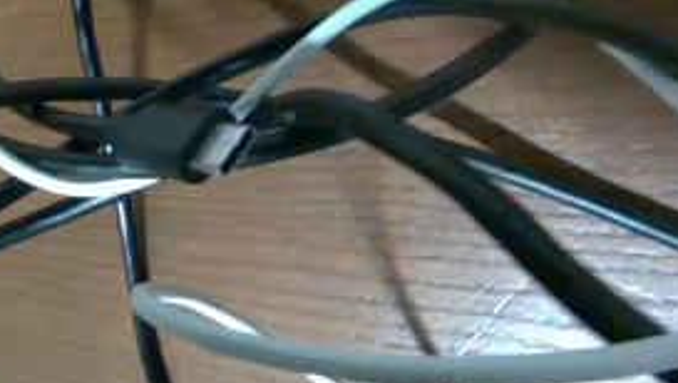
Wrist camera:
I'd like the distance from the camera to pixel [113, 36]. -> 21.1 centimeters.
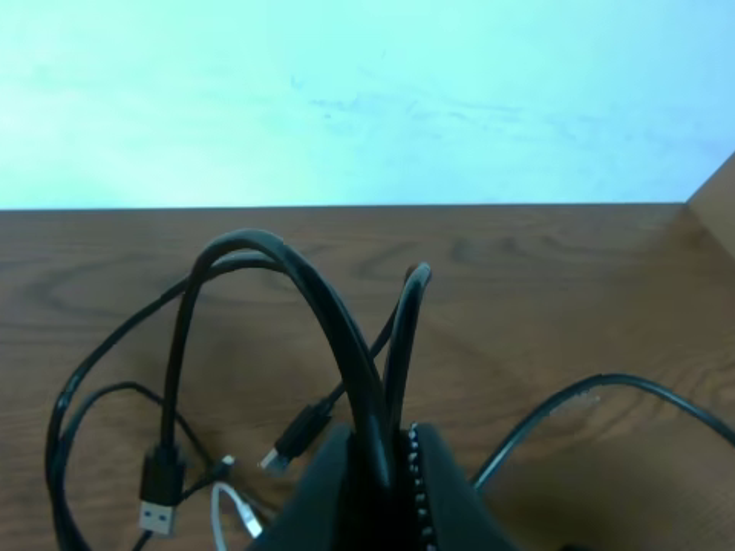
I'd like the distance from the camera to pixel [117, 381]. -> 41.3 centimeters.
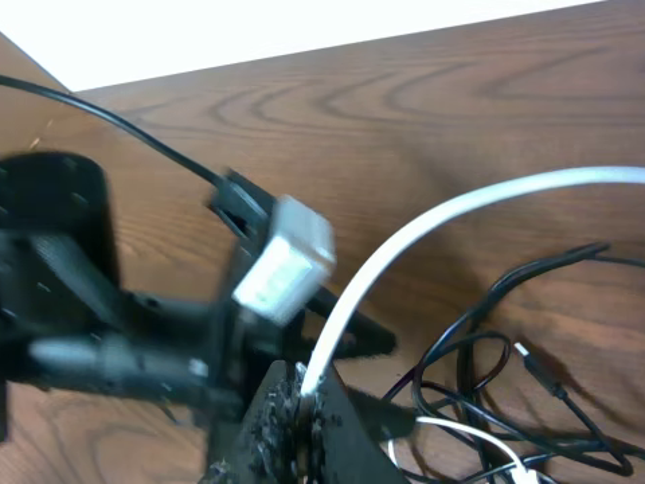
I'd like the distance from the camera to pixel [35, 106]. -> 88.9 centimeters.
